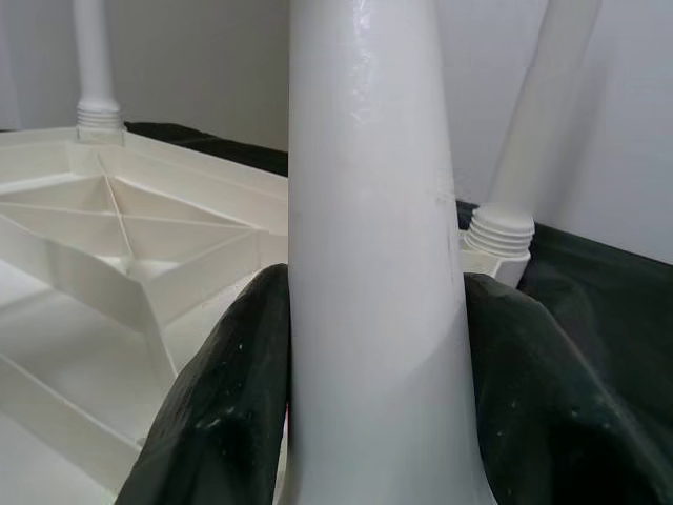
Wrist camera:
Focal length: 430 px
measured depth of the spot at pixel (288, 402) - 3.1 inches
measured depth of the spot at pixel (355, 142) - 3.1 inches
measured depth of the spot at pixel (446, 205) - 3.3 inches
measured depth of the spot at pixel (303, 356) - 3.1 inches
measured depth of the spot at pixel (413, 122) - 3.2 inches
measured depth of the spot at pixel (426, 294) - 3.0 inches
